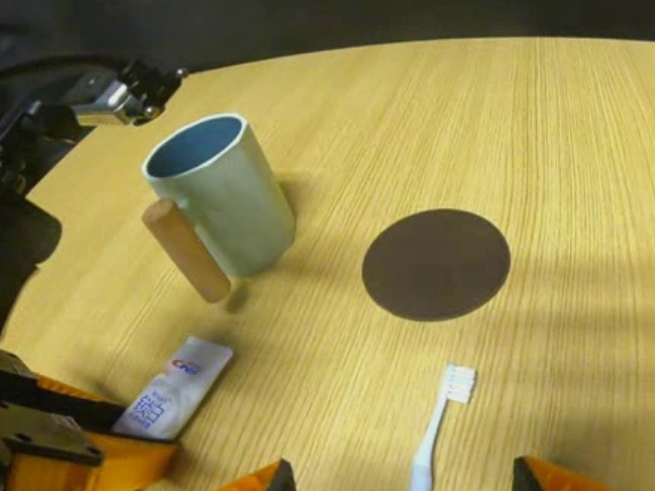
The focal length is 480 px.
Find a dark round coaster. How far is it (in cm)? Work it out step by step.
Pixel: (439, 253)
Endpoints: (363, 283), (508, 247)
Size in pixels = √((508 - 363)² + (283 - 247)²) = 149 px
Actual size ≈ 8.6 cm
Distance from the camera = focal length × actual size / size in pixels = 480 × 8.6 / 149 = 27.7 cm
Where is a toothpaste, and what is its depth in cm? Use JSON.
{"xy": [155, 417], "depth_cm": 22.0}
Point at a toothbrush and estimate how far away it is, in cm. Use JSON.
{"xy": [459, 380], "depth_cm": 21.4}
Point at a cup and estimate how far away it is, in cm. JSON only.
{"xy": [207, 167], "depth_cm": 23.8}
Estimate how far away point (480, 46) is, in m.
0.482
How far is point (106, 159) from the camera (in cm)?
50.6
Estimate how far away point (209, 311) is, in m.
0.283
